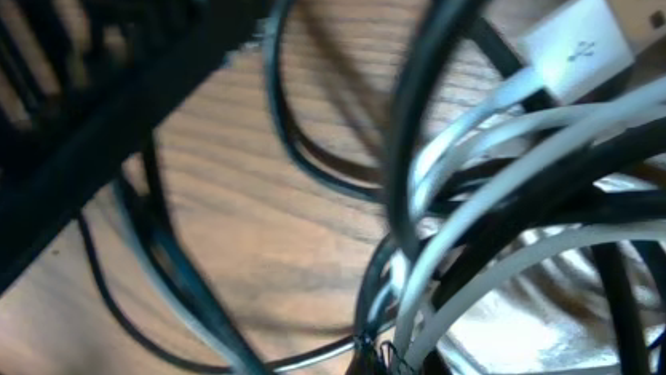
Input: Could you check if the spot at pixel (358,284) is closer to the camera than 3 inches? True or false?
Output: False.
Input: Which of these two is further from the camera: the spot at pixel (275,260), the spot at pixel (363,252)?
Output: The spot at pixel (275,260).
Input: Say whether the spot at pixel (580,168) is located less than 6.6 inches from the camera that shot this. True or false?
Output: True.
